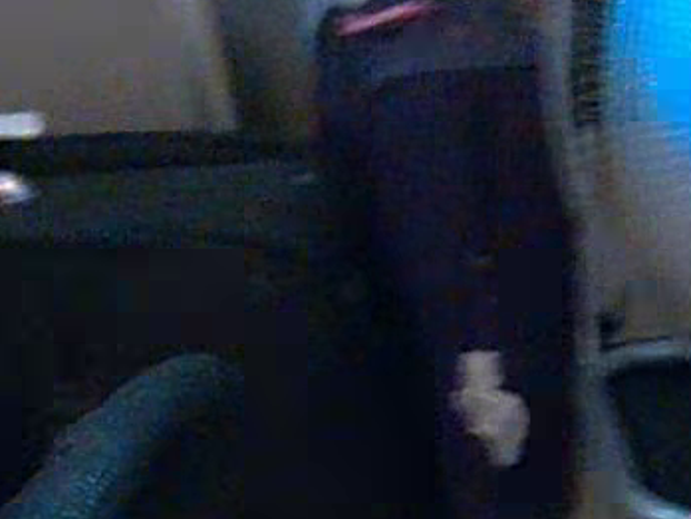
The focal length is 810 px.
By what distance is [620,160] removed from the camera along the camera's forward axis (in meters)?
0.451

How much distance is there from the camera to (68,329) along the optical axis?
1.780ft

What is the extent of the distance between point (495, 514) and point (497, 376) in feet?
0.698

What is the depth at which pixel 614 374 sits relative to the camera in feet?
1.966

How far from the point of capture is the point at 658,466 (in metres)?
0.521

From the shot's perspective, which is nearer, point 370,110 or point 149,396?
point 149,396

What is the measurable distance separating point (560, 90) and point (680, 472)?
0.262 metres

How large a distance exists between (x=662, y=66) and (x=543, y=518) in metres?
0.634

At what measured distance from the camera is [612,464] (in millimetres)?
525

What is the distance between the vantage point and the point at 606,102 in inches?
17.44

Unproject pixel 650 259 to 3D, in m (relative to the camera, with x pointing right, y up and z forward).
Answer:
(0.184, 0.001, 0.476)

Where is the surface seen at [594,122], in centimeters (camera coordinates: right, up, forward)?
(14.1, 7.7, 45.4)

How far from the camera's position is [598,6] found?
1.406 ft

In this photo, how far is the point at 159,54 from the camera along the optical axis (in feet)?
2.482

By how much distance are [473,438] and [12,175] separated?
0.482 meters

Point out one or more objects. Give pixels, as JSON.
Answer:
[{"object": "dark bag", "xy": [437, 245]}]
